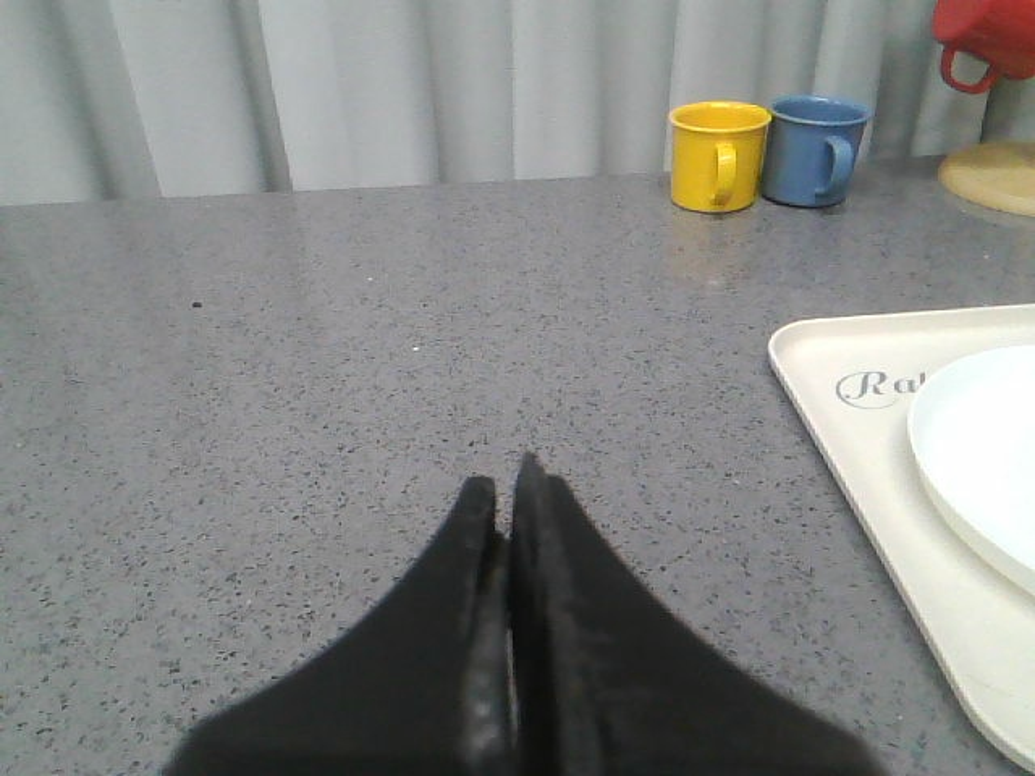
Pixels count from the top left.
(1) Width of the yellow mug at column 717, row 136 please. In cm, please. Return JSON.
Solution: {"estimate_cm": 6.6}
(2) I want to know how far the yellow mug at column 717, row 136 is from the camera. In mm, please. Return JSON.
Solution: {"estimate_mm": 584}
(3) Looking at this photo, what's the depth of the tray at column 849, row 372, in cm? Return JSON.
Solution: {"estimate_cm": 42.4}
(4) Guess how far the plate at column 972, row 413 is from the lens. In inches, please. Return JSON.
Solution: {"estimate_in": 14.9}
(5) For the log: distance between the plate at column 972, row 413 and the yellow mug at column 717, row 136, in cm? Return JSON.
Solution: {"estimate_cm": 28.6}
